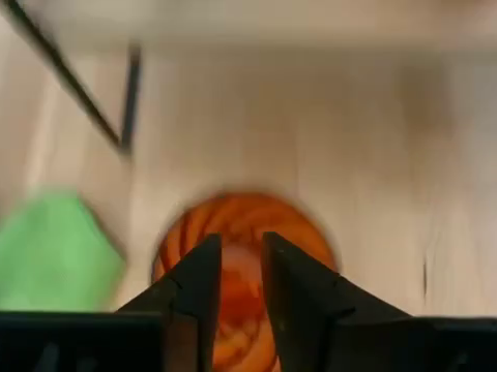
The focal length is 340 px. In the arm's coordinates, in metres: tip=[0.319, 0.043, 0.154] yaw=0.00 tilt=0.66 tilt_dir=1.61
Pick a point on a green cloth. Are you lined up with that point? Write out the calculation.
Green cloth: pixel (33, 257)
Going straight down, the gripper lands at: (232, 278)
Offset right in the image ~ -0.160 m
Offset up in the image ~ 0.015 m
Image right, in the arm's axes = (cos(yaw), sin(yaw)) = (cos(0.00), sin(0.00)) = (1.000, 0.000)
Image up, in the arm's axes = (-sin(yaw), cos(yaw)) = (0.000, 1.000)
Move = offset right * image right + offset up * image up = -0.160 * (1.000, 0.000) + 0.015 * (0.000, 1.000) = (-0.160, 0.015) m
New position = tip + move = (0.319, 0.043) + (-0.160, 0.015) = (0.159, 0.058) m
Distance to move = sqrt((-0.160)**2 + 0.015**2) = 0.161 m
Lined up (within 0.02 m)? 0.161 >= 0.02, so no
